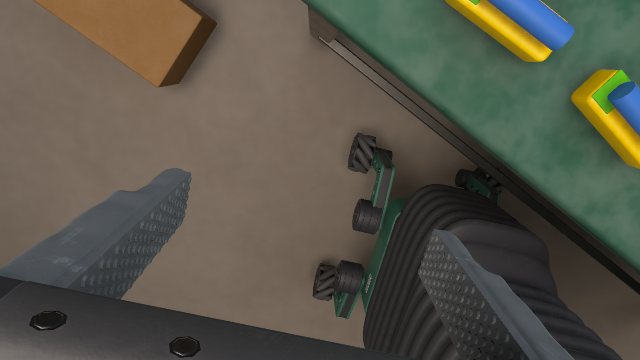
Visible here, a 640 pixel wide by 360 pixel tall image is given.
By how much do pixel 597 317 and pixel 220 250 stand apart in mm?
1404

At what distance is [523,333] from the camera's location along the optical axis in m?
0.115

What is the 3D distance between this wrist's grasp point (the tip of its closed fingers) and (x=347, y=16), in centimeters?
35.0

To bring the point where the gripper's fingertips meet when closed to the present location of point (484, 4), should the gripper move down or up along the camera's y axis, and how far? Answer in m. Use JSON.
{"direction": "up", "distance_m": 0.204}

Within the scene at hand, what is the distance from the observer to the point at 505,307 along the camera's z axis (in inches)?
4.97

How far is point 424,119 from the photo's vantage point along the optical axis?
1062 millimetres

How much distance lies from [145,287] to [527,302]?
1.245 metres

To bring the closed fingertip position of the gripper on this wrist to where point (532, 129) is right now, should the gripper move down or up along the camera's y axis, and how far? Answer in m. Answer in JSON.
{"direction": "up", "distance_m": 0.083}

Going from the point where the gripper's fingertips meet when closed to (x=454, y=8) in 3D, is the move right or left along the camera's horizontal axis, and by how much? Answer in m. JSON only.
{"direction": "right", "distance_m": 0.156}

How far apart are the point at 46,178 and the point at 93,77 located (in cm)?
37.5

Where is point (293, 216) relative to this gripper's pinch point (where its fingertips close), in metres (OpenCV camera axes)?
(-0.085, 0.103, 1.182)

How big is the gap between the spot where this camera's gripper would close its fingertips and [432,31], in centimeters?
37.0

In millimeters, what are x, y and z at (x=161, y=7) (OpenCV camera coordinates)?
(-395, -430, 1009)

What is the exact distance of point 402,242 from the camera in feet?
2.998

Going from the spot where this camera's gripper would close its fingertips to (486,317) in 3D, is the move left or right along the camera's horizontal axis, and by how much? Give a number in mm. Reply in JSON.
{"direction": "right", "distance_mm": 57}

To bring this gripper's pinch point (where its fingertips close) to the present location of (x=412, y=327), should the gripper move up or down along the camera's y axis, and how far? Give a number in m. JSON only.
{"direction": "down", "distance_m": 0.235}

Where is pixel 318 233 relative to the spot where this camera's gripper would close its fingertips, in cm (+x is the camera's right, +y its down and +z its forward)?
(0.0, 16.3, 120.2)

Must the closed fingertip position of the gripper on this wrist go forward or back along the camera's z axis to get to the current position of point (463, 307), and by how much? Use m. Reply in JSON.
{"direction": "back", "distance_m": 0.043}

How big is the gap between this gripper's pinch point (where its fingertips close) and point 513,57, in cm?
41.2

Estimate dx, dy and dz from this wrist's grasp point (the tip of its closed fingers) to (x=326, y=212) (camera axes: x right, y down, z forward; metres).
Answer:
(0.027, 0.089, 1.180)
